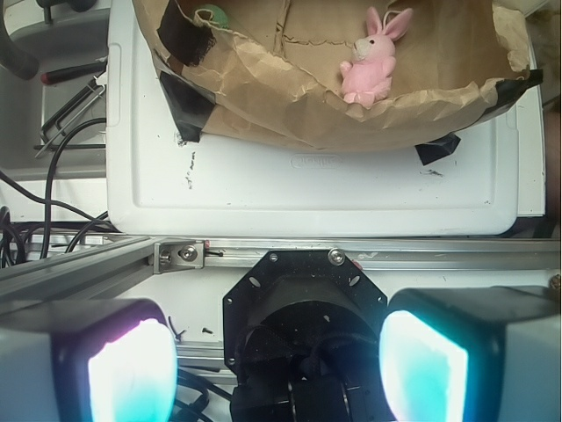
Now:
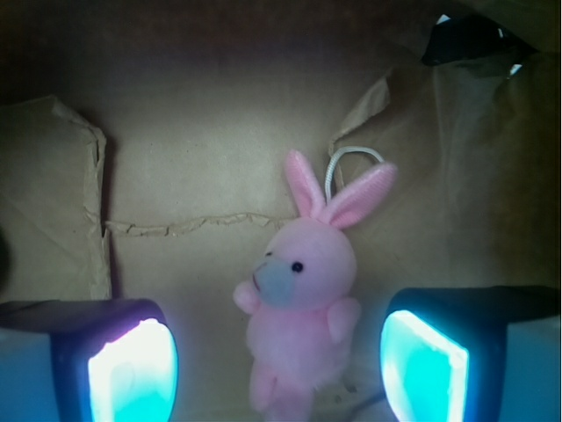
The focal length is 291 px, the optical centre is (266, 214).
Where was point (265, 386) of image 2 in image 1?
[352, 95]
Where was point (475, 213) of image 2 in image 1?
[451, 50]
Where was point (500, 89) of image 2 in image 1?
out of view
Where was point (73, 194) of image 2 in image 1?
[269, 20]
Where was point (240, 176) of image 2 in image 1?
[343, 23]
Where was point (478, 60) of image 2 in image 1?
out of view
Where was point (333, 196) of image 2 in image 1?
[386, 24]
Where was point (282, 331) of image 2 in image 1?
[362, 70]
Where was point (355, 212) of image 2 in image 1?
[395, 31]
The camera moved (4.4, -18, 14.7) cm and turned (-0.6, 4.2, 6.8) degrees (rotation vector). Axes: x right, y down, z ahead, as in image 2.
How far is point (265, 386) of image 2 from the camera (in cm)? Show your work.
Same point in image 1: (352, 95)
Lens distortion: small
With the camera's turn undone = (352, 95) rotated by (0.6, -4.2, -6.8) degrees = (315, 85)
Shift in y = 85 - 386 = -301 px
Pixels from centre = 85 - 214 = -129 px
Depth = (focal length · move down - pixels from centre · move ahead) / shift = (291 · (-18) - (-129) · 14.7) / (-301) = (-5238 - (-1896.3)) / (-301) = -3341.7 / (-301) = 11.1 cm
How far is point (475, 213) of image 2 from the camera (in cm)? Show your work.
Same point in image 1: (451, 50)
Lens distortion: too large to triangulate
Depth ≈ 12.6 cm
